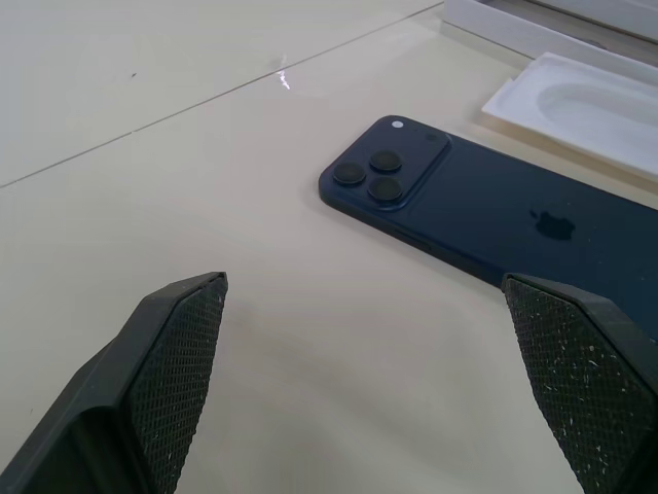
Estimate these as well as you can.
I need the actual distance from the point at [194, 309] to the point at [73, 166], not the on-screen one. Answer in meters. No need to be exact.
0.16

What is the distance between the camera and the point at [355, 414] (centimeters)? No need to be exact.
11

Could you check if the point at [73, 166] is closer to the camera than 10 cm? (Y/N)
N

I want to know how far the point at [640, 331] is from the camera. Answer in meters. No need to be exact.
0.07

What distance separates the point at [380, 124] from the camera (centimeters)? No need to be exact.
21

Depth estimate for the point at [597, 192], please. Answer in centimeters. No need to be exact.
18

